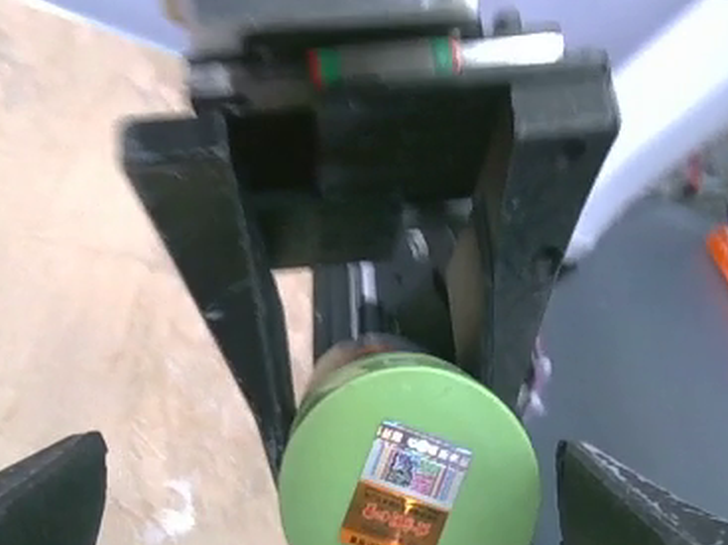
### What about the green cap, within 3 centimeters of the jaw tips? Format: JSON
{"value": true}

